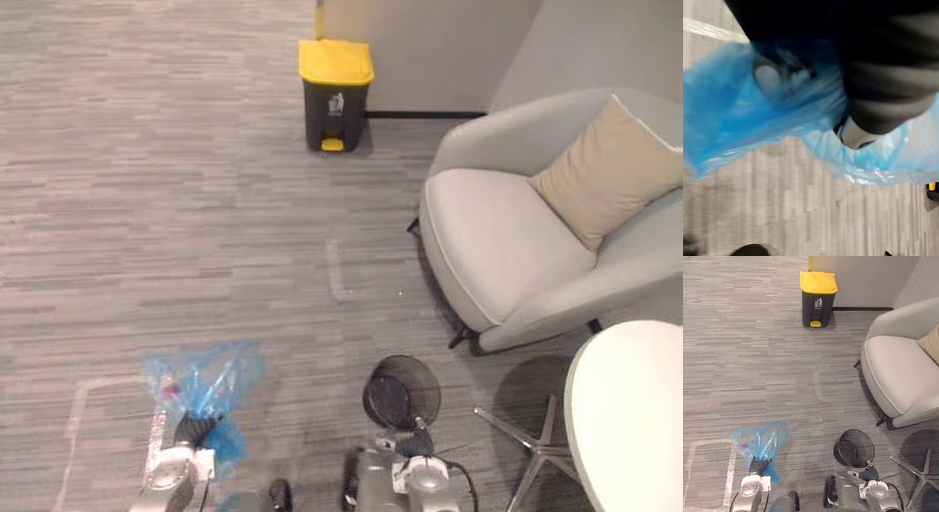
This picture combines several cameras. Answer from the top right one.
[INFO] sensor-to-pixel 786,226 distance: 71 cm
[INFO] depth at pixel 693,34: 53 cm
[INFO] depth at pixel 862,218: 98 cm
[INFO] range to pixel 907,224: 128 cm
